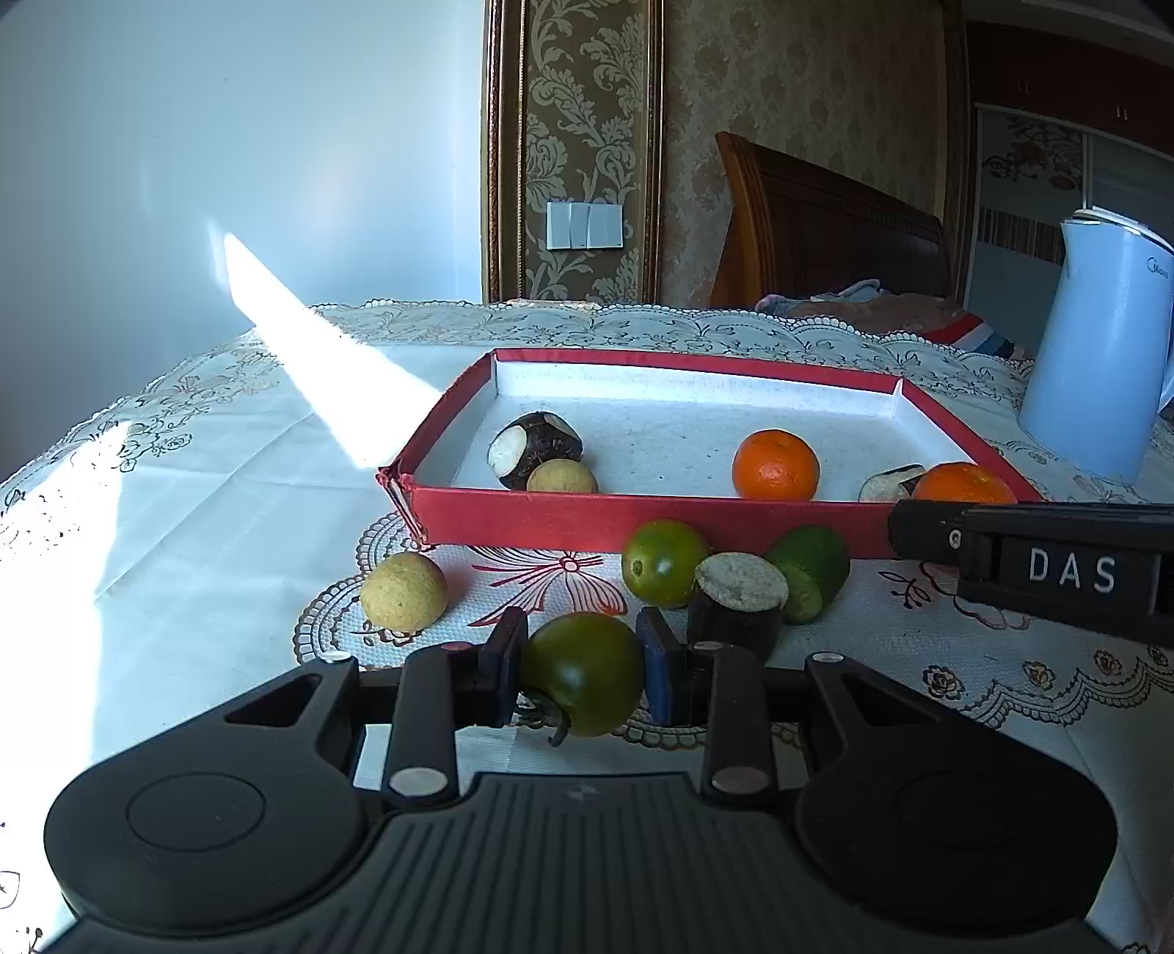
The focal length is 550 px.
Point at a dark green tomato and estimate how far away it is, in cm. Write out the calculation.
Location: (585, 660)
Opposite edges: (540, 627), (633, 709)
Apparent size = √((633 − 540)² + (709 − 627)²) = 124 px
Physical size ≈ 3.0 cm
Depth = focal length × physical size / apparent size = 550 × 3.0 / 124 = 13.3 cm
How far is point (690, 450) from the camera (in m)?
0.32
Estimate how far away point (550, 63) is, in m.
0.76
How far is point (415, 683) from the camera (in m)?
0.09
